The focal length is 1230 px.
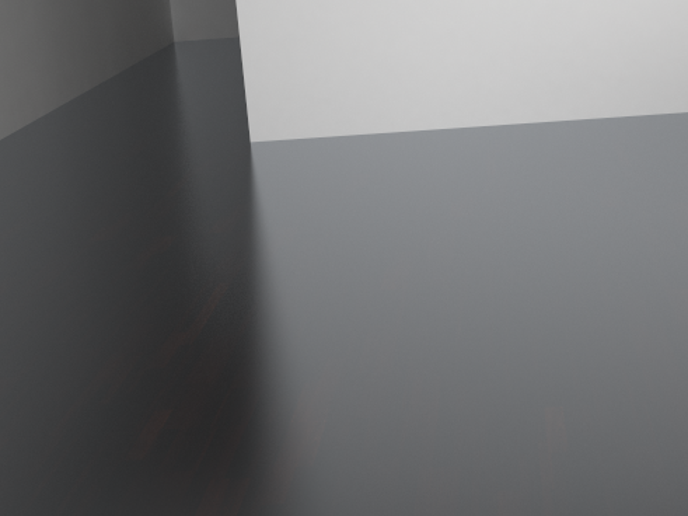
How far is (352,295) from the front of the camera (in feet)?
12.1

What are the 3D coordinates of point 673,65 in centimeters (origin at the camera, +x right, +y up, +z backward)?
(152, 87, -555)

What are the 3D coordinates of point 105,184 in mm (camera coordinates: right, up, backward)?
(-1007, 318, -5354)

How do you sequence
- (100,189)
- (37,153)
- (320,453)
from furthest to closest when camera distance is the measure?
(37,153) > (100,189) > (320,453)

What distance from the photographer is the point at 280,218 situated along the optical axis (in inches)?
180

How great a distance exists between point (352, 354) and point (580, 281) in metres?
0.76

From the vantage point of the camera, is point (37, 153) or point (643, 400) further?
point (37, 153)

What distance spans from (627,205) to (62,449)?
2183 millimetres

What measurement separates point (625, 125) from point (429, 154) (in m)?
0.93

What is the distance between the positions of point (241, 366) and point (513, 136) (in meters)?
2.55

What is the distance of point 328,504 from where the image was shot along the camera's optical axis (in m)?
2.55

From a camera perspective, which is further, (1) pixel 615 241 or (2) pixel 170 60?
(2) pixel 170 60

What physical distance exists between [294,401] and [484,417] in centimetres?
47

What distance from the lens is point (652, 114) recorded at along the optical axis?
5632 millimetres

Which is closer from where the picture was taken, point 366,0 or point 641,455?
point 641,455

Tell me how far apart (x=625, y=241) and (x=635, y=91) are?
1905 mm

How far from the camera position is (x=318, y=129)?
584 cm

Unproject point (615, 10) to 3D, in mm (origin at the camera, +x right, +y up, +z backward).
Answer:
(1244, 1121, -5501)

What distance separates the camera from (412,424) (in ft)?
9.34

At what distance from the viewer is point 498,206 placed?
14.5 ft

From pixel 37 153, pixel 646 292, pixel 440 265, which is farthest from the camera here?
pixel 37 153

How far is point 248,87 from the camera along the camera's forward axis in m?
5.82

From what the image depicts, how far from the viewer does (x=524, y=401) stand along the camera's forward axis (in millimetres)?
2888
